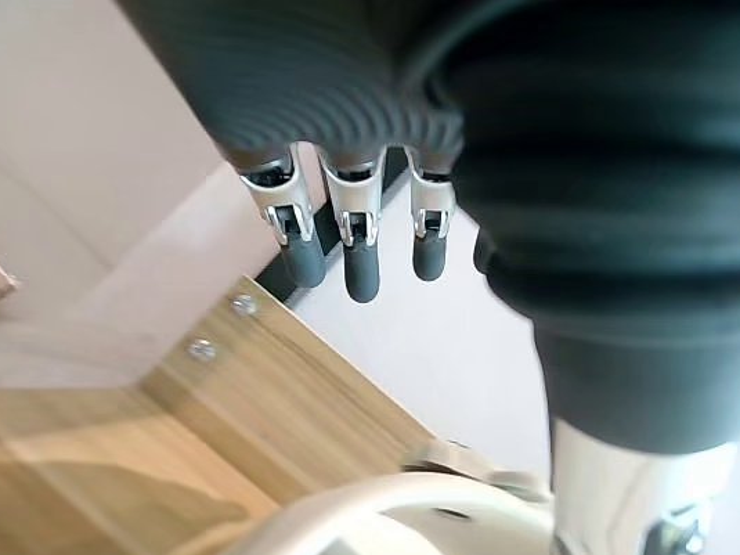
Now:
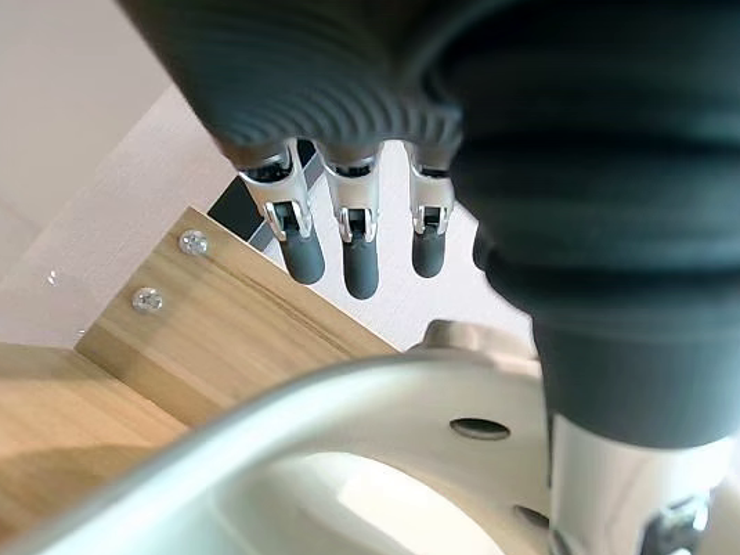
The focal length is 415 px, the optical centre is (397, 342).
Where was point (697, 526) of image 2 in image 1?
on the gripper
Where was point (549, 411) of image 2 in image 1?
on the gripper
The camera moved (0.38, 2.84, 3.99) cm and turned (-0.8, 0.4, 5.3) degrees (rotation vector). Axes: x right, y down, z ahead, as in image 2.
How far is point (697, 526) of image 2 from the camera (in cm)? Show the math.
In image 1: it moves with the camera, so can't triangulate
Estimated depth ≈ 6.4 cm
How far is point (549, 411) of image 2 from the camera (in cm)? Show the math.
In image 1: it moves with the camera, so can't triangulate
Estimated depth ≈ 6.7 cm
